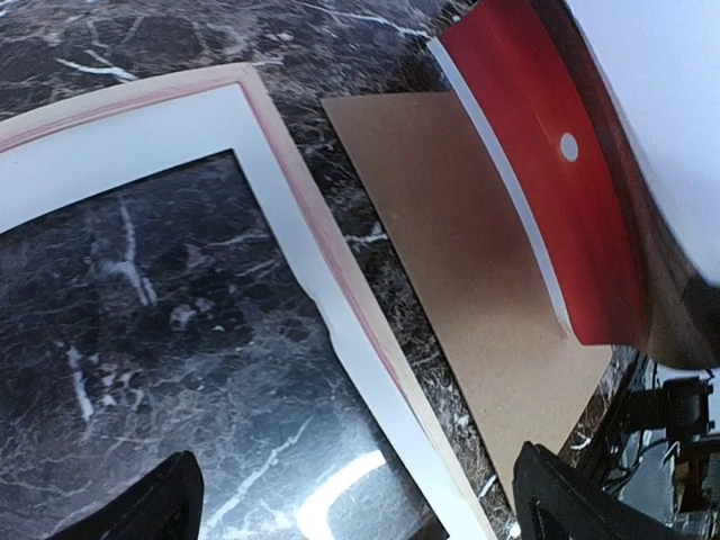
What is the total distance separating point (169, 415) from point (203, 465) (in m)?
0.033

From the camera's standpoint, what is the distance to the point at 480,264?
0.341 meters

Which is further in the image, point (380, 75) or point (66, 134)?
point (380, 75)

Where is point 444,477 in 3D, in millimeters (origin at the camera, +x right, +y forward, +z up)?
(71, 257, -155)

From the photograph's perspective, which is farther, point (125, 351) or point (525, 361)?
point (525, 361)

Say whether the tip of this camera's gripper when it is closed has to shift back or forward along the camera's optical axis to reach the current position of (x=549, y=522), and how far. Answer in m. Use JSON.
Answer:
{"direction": "back", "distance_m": 0.018}

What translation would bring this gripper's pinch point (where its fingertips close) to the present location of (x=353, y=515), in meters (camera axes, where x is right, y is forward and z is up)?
(0.000, 0.126, -0.106)

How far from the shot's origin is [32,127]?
166 mm

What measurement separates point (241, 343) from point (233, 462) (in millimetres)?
70

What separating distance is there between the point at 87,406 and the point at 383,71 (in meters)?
0.372

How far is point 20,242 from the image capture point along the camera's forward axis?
159 millimetres

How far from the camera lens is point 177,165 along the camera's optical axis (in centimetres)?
22.0

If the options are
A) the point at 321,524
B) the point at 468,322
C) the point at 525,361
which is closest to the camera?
the point at 321,524

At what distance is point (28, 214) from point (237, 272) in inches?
5.24

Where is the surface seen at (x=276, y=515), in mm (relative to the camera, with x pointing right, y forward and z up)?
(-44, 195, -145)

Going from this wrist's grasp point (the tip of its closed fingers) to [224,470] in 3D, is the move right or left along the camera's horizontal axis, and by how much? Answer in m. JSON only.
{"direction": "left", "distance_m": 0.073}

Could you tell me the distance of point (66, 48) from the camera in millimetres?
192

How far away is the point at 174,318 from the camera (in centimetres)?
19.9

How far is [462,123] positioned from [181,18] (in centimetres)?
30.4

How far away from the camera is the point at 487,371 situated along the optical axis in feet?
1.017

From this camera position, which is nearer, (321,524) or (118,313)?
(118,313)

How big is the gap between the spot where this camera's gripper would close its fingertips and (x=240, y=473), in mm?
134

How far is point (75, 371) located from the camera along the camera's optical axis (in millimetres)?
162

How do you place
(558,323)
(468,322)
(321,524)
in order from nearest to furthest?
(321,524)
(468,322)
(558,323)

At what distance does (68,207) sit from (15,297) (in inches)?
2.35

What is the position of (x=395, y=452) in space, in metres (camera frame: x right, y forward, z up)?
(0.031, 0.247, -0.126)

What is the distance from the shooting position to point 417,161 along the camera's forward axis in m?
0.333
